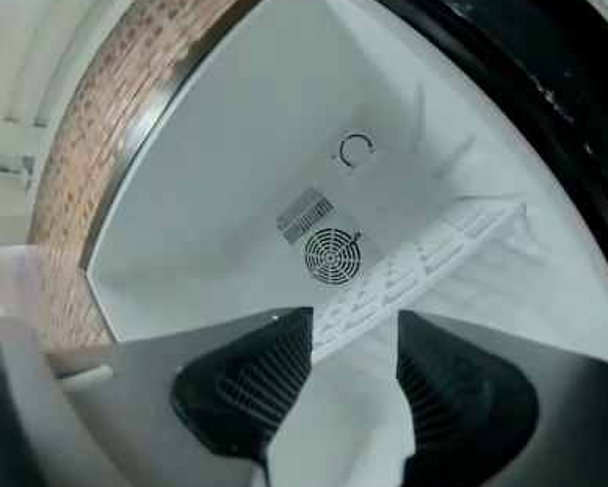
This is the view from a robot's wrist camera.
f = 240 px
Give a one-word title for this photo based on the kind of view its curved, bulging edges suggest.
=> Fisheye
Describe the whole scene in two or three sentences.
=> A wide-angle view looks into an empty white compartment, with a round vent grille and a slotted vent on its back wall and a white slatted shelf at one side. Two black, ridged gripper fingers reach in from the bottom of the frame. Brickwork is visible outside the compartment on the left.
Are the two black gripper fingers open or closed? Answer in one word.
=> Open
Estimate, in the real 3D scene, the distance from the point at [329, 257] to the spot at pixel [367, 154]. Give it in mm.
=> About 152 millimetres
What's the distance to the point at [329, 257] from the camera position? Give it in mm.
=> About 332 millimetres
Estimate how far from the lens the spot at pixel [367, 154] is. Give it in mm.
=> About 292 millimetres
